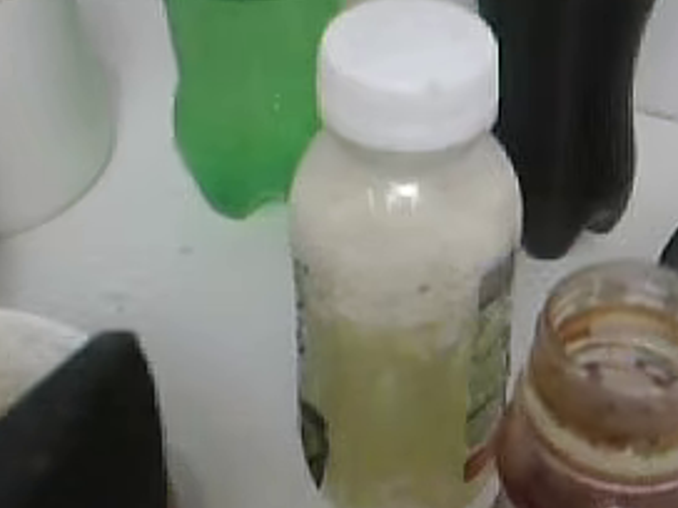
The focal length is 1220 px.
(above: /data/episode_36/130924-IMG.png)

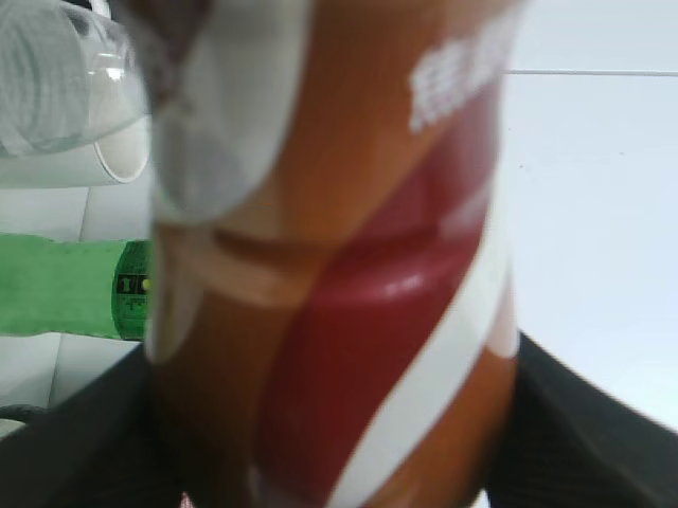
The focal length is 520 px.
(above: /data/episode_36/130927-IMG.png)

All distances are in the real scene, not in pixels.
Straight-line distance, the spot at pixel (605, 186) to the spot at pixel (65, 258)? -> About 414 mm.
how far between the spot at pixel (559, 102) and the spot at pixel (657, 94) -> About 83 mm.
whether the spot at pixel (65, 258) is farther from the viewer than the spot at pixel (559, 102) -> Nope.
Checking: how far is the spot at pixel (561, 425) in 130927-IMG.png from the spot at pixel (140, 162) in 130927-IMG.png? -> About 311 mm.
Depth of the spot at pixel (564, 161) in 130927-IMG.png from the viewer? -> About 450 mm.
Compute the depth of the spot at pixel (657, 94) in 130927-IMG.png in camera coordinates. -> About 452 mm.
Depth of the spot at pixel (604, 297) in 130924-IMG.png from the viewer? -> About 181 mm.
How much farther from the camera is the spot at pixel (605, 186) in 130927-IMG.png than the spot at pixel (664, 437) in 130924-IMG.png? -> 276 mm.
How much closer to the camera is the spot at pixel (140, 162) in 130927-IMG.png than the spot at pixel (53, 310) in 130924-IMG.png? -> 77 mm.
